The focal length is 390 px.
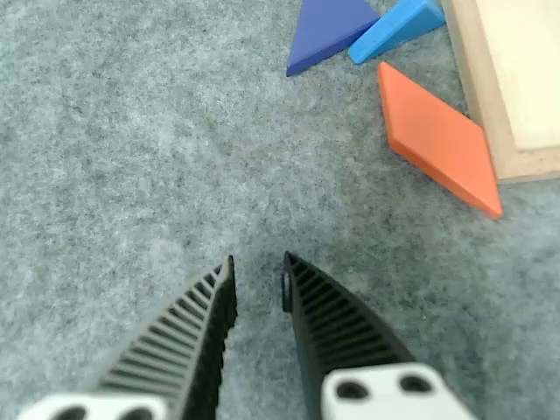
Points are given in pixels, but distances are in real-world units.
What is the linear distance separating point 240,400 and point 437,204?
0.103 metres

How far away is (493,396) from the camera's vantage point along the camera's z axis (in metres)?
0.136

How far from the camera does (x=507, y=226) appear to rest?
5.96 inches

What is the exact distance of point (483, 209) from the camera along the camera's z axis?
0.486 feet

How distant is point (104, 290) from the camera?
0.153 m

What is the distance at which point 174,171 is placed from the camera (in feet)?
0.539

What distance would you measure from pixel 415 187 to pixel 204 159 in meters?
0.086

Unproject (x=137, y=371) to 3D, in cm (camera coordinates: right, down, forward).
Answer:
(-2.9, 3.4, 8.2)

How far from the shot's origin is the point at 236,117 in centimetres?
16.9

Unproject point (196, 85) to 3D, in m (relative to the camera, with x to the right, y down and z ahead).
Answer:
(-0.035, -0.054, 0.173)

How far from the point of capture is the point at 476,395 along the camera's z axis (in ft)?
0.448

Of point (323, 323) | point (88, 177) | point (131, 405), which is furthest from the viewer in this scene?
point (88, 177)

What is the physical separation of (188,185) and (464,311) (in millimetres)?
116

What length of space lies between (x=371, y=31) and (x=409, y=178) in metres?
0.064

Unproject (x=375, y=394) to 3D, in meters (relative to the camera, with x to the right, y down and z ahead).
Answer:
(0.018, 0.034, 0.073)

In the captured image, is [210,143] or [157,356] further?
[210,143]

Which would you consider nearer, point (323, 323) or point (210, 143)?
point (323, 323)

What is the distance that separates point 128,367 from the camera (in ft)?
0.276

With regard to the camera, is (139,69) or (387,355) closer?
(387,355)

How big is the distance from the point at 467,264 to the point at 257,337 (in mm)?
83

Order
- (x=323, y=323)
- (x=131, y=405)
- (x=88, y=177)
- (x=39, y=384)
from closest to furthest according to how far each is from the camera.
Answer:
(x=131, y=405) < (x=323, y=323) < (x=39, y=384) < (x=88, y=177)

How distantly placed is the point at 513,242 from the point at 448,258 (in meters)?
0.025

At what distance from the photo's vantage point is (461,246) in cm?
15.0
